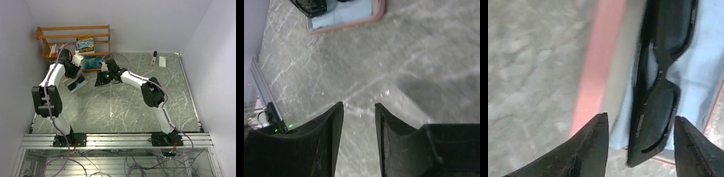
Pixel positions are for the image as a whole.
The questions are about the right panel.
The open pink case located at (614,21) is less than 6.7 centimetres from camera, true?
Nope
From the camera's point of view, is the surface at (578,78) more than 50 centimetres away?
Nope
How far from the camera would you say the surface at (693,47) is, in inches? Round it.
Its depth is about 9 inches.
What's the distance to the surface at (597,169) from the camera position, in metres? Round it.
The camera is 0.12 metres from the surface at (597,169).
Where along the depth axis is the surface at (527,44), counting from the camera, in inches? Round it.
Somewhere near 11 inches.
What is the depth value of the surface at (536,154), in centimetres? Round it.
Close to 31 centimetres.
